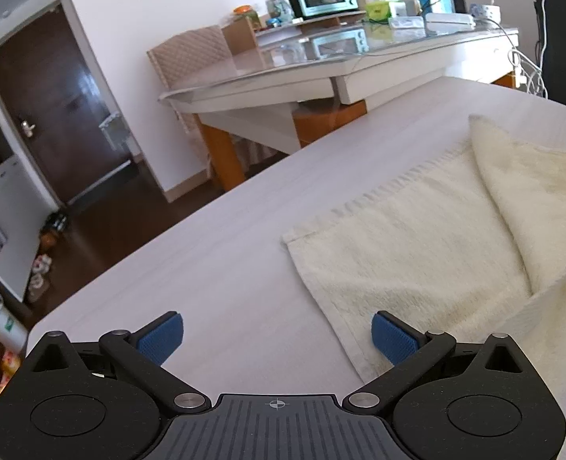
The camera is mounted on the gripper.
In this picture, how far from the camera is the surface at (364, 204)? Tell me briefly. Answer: Estimated at 9.6 inches.
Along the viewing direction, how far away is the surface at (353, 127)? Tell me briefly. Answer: 14.6 inches, roughly.
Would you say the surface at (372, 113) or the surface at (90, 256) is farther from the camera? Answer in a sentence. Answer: The surface at (90, 256) is the farther one.
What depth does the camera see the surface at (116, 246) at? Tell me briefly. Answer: 65.2 inches.
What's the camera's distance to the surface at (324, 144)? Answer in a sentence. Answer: I'd say 13.8 inches.
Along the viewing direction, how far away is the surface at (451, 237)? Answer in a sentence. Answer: The surface at (451, 237) sits about 7.3 inches away.
